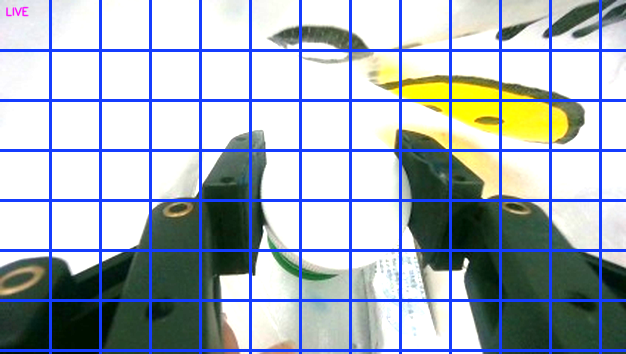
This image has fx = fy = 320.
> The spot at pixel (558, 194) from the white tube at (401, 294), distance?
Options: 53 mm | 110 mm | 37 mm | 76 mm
110 mm
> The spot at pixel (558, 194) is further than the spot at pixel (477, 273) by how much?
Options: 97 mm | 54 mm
97 mm
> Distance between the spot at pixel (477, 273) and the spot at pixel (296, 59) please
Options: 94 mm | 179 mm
179 mm
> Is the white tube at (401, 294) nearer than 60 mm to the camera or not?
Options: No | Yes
No
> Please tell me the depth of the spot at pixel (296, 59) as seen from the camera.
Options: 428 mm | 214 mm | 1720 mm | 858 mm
214 mm
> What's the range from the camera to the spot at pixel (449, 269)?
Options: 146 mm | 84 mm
84 mm
